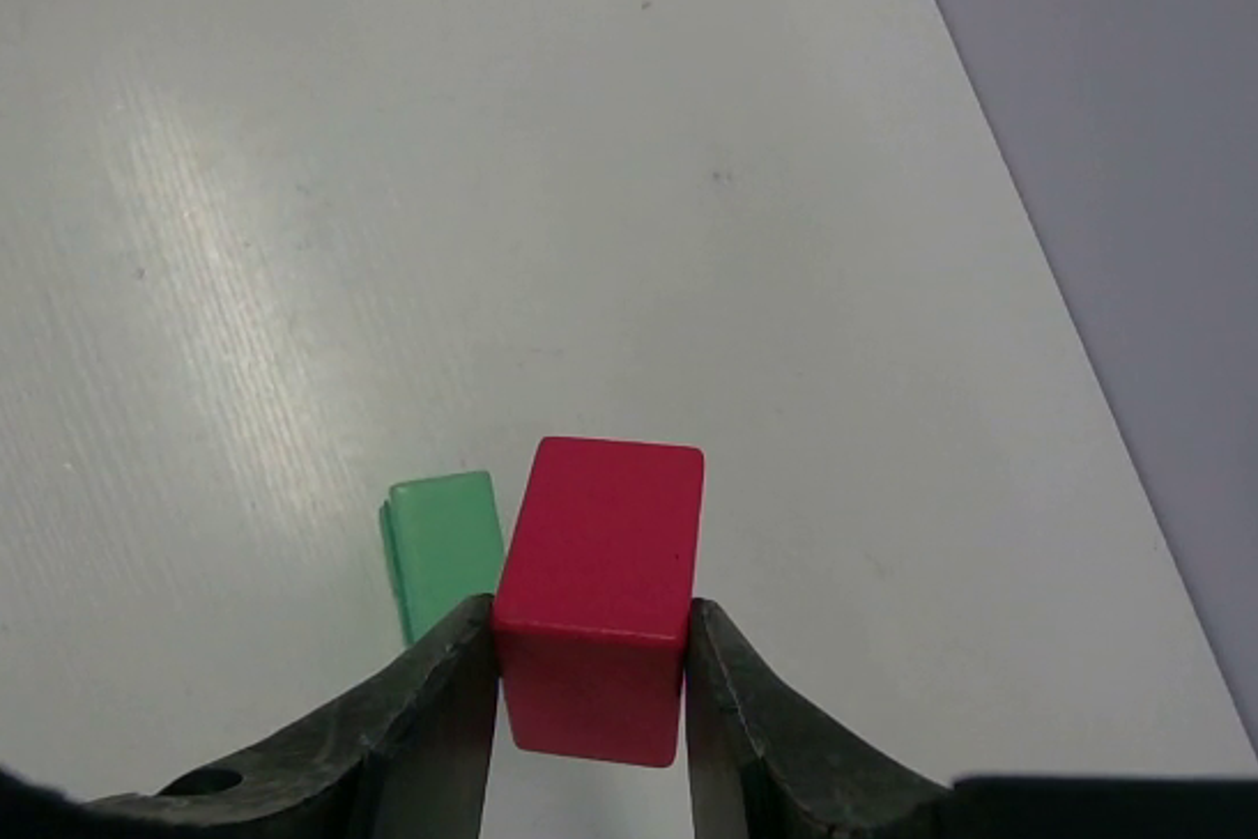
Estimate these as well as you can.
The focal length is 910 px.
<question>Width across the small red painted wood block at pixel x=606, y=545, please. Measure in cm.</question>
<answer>2.8 cm</answer>
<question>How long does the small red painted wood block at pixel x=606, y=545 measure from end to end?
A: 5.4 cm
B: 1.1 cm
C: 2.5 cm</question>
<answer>A</answer>
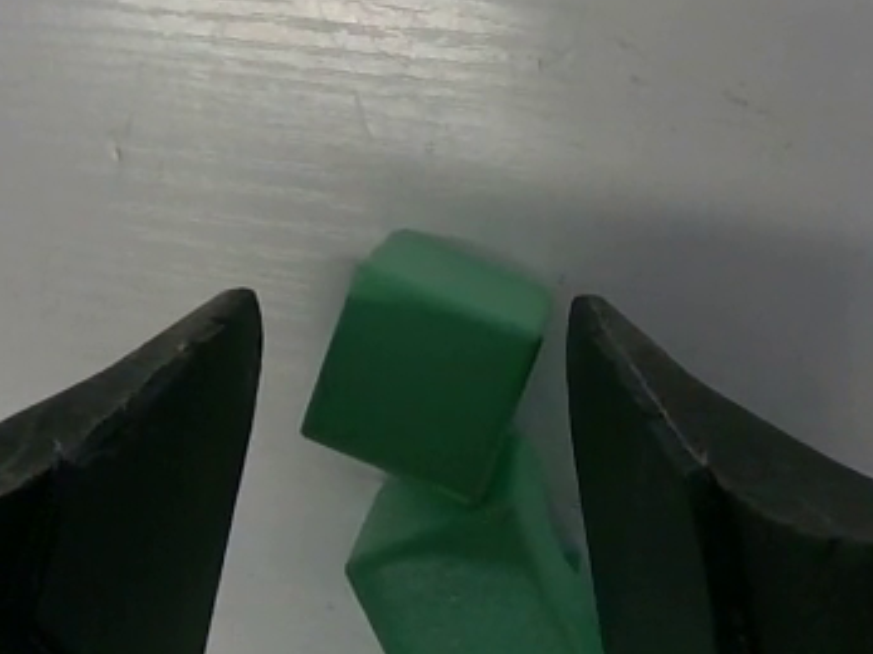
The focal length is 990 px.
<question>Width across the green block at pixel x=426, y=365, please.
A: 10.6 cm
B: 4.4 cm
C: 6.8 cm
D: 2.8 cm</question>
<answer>D</answer>
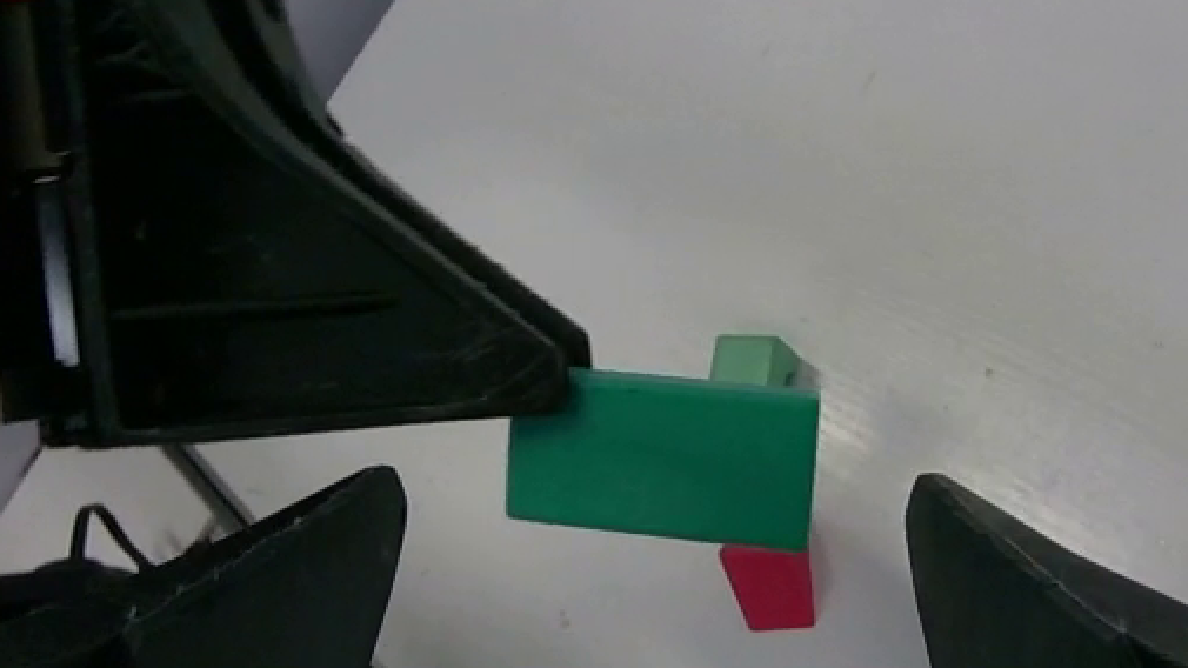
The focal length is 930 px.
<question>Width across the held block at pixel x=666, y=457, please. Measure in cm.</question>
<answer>3.1 cm</answer>
